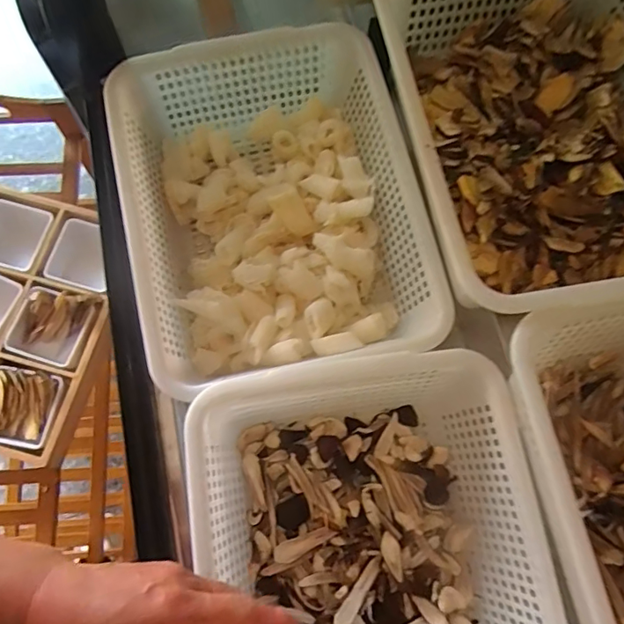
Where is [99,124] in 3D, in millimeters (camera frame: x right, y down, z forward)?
(-233, -205, 557)

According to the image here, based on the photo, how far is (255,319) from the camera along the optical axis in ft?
1.83

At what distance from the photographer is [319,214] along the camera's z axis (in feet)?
1.95

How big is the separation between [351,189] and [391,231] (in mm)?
68

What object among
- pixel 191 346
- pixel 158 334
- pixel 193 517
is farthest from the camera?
pixel 191 346

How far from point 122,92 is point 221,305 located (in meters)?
0.26

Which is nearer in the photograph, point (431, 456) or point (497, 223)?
point (497, 223)

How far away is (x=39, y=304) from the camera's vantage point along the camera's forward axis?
0.64 meters

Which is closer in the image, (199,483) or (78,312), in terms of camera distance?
(199,483)

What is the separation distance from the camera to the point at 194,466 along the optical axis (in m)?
0.45

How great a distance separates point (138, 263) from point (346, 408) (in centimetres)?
26.5

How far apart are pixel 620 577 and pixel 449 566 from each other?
15.1cm

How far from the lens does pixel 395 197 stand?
560 mm

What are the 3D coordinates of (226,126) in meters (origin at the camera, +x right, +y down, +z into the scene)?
(-0.110, -0.237, 0.655)

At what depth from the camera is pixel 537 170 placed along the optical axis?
19.67 inches

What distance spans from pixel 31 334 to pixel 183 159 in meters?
0.30

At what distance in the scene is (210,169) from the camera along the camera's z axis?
0.65 m

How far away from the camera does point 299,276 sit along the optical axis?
1.883 ft

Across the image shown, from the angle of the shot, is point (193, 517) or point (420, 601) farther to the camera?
point (420, 601)

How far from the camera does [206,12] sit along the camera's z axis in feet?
2.62

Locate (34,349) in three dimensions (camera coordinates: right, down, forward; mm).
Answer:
(-366, 50, 657)

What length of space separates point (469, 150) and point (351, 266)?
0.17 metres

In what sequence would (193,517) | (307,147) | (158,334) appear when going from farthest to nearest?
1. (307,147)
2. (158,334)
3. (193,517)
